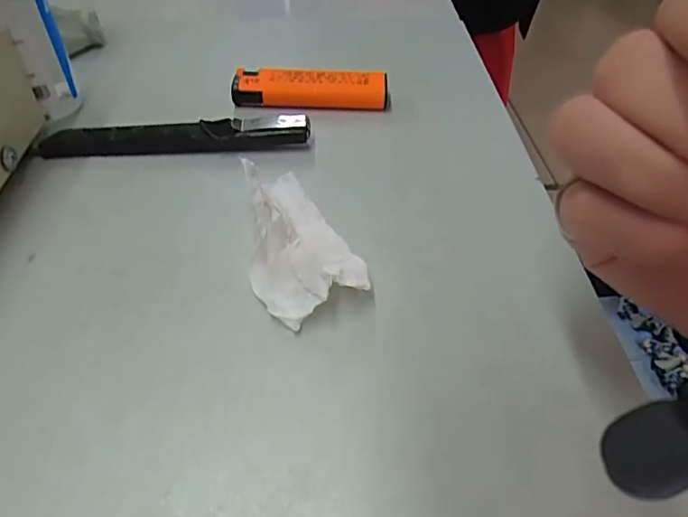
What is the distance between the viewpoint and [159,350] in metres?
0.175

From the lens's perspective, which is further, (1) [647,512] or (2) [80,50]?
(2) [80,50]

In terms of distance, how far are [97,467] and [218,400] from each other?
3.6cm

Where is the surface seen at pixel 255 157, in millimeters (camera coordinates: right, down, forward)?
(-41, -46, 246)

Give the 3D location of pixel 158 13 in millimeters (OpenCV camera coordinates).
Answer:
(-200, -264, 579)

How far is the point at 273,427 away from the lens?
15.8 centimetres

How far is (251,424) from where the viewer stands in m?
0.158

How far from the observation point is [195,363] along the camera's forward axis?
0.564 ft

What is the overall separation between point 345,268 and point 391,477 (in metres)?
0.066

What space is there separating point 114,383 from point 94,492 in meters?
0.033

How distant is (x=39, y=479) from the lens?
144 mm

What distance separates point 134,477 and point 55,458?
0.076 ft

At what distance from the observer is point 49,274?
7.76 inches

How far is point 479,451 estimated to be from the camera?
0.515 ft

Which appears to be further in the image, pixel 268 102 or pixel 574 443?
pixel 268 102

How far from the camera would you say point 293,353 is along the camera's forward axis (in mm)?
175

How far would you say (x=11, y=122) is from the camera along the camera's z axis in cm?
24.7

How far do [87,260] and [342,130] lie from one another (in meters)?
0.133

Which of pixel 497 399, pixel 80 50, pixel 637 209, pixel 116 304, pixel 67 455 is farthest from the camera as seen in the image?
pixel 80 50

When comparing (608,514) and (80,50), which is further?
(80,50)

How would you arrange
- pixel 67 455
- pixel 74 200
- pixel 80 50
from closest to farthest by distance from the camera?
pixel 67 455, pixel 74 200, pixel 80 50

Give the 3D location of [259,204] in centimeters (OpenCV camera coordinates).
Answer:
(-3.1, -2.0, 19.6)

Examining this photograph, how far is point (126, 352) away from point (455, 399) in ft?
0.349
